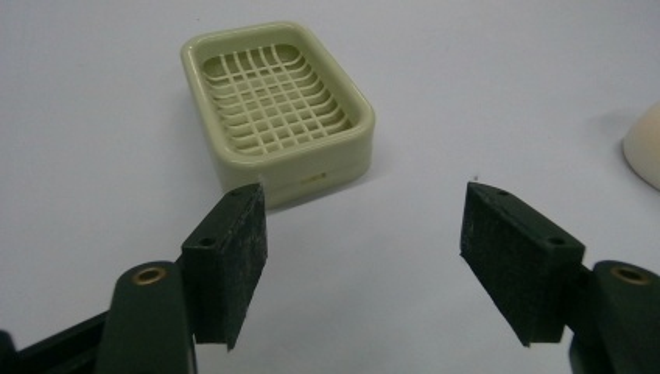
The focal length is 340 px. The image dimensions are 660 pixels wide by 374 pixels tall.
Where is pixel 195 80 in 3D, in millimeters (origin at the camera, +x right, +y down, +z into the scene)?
(-76, -60, 189)

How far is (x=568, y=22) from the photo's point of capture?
12.57 inches

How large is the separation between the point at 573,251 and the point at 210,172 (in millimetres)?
169

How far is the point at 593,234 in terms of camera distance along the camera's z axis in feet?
0.575

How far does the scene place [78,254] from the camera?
155mm

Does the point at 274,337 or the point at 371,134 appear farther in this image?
the point at 371,134

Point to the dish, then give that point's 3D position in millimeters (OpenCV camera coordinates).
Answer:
(279,106), at (-30, -48, 201)

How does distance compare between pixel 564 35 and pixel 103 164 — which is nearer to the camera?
pixel 103 164

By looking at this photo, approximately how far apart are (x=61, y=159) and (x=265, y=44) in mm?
140

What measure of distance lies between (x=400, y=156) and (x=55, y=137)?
0.677 feet

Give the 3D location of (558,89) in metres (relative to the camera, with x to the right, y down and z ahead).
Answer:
(0.172, -0.074, 0.253)

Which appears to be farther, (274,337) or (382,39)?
(382,39)

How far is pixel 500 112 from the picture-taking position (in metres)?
0.233

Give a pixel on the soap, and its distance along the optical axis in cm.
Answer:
[643,147], 19.5 cm

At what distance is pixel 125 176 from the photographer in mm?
184

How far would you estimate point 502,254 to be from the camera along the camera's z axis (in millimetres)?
82

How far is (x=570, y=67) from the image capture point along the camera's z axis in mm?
272

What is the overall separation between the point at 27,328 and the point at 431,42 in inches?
12.29

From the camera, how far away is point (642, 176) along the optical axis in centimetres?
20.0
